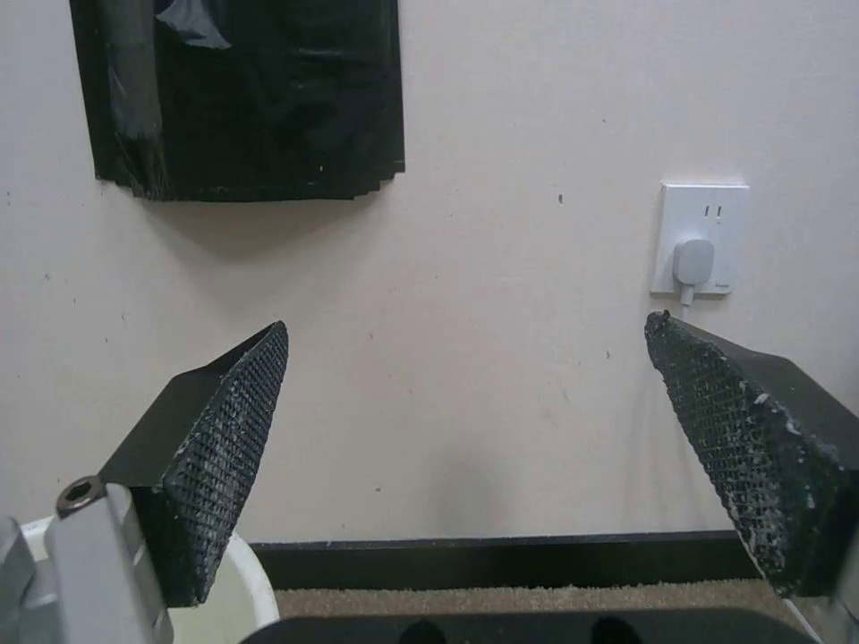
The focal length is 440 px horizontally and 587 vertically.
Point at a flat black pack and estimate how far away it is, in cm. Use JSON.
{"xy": [242, 97], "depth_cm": 38.5}
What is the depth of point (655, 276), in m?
0.473
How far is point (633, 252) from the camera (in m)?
0.471
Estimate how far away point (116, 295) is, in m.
0.489
